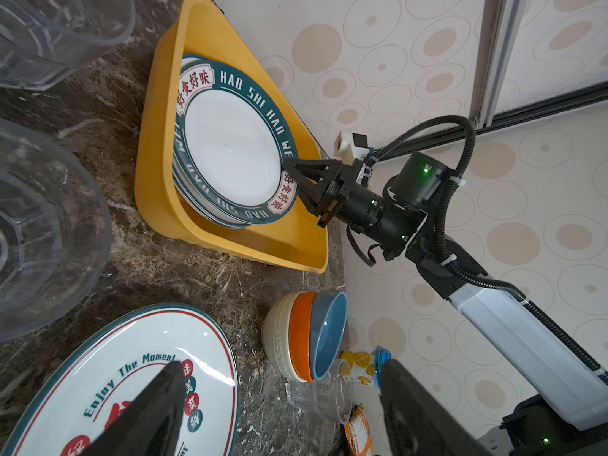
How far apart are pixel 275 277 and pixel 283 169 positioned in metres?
0.172

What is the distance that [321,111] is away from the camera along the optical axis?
2.325ft

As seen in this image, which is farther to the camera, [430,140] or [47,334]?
[430,140]

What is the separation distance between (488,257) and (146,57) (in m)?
0.837

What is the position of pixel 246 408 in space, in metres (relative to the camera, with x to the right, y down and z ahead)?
(-0.077, 0.219, 0.327)

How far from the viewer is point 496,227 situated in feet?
2.389

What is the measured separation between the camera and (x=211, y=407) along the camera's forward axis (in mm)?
262

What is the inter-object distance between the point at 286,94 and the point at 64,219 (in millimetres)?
602

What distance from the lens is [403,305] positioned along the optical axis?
78.4cm

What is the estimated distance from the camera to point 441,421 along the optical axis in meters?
0.068

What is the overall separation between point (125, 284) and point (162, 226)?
5.7 centimetres

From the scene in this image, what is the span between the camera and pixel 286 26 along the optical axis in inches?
19.46

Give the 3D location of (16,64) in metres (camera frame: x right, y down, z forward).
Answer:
(-0.173, -0.092, 0.137)

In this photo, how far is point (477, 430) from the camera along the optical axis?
2.161 ft

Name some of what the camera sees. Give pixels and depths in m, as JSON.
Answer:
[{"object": "red-character plate", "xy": [141, 367], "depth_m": 0.206}]

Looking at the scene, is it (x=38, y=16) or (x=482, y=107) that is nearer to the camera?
(x=38, y=16)

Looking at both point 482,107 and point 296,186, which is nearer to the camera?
point 296,186

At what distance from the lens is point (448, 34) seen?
0.540m
